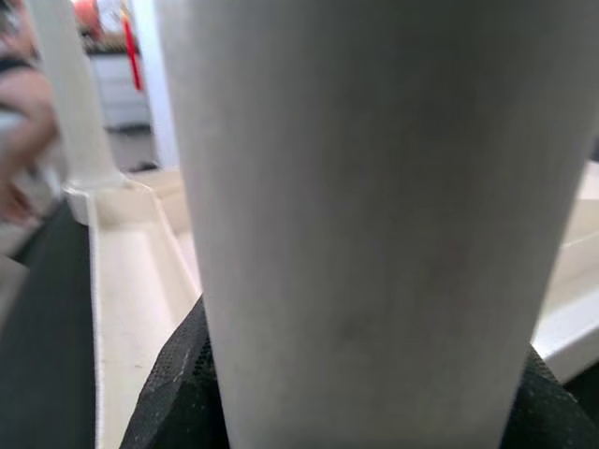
Prompt: What's the range from the camera to the point at (298,66) in m? Reply in plain English.
Response: The point at (298,66) appears at a camera distance of 0.043 m.

Prompt: Please estimate how far the point at (545,171) lies from the point at (78,178). (Unit: m) Reply in plain English.
Response: A straight line from the point at (545,171) to the point at (78,178) would be 0.372 m long.

Prompt: What distance is there between the point at (397,98) and the point at (298,66) in m? Reply in plain English.
Response: The point at (397,98) and the point at (298,66) are 0.012 m apart.

Prompt: How far away from the viewer does the point at (164,366) sit in m? Reply in plain English.
Response: Relative to the camera, the point at (164,366) sits at a depth of 0.064 m.

Prompt: Depth to the point at (545,171), please. (Unit: m) Reply in plain English.
Response: The distance from the camera to the point at (545,171) is 0.046 m.

Prompt: The point at (213,168) to the point at (164,366), how far in m? Reply in plain English.
Response: The segment joining the point at (213,168) and the point at (164,366) has a length of 0.036 m.

Prompt: depth of the point at (138,413)
(Unit: m) Reply in plain English.
Response: From the viewpoint of this photo, the point at (138,413) is 0.059 m away.

